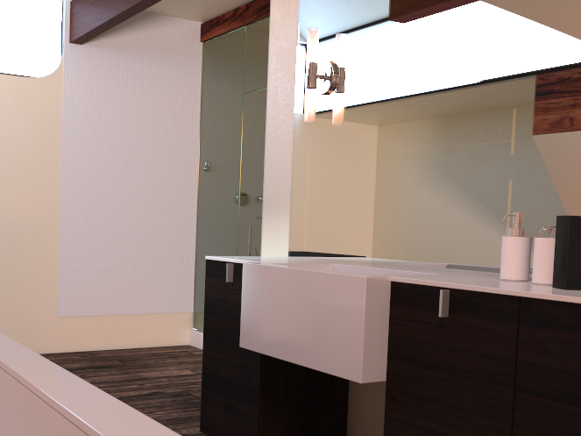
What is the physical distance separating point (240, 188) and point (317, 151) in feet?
8.81

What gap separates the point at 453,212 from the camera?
2.28 meters

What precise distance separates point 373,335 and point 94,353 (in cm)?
403

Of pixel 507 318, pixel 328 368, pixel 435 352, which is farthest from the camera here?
pixel 328 368

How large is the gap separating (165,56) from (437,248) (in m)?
4.13

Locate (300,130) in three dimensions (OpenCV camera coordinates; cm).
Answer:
(4, -33, 299)

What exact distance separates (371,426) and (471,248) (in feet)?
2.51

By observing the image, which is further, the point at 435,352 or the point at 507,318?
the point at 435,352

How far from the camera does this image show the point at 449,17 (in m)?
2.35

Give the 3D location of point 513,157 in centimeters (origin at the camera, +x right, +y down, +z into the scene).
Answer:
(60, -16, 210)

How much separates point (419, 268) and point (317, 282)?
0.45 meters

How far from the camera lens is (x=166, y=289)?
5.98 meters

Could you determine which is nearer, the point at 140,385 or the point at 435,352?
the point at 435,352

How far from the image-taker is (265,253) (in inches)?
126

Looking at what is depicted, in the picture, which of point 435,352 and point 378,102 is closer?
point 435,352

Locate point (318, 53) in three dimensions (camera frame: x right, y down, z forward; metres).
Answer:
(0.10, -0.60, 2.92)

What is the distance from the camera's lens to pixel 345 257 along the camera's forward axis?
2.71m

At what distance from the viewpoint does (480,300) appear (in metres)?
1.69

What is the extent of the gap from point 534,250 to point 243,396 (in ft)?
3.77

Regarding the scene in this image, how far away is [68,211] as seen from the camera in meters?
5.56

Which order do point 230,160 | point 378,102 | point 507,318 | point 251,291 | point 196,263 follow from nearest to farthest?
point 507,318
point 251,291
point 378,102
point 230,160
point 196,263

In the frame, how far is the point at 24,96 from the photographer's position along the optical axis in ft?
17.8

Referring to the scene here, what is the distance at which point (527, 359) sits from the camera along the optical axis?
158 cm
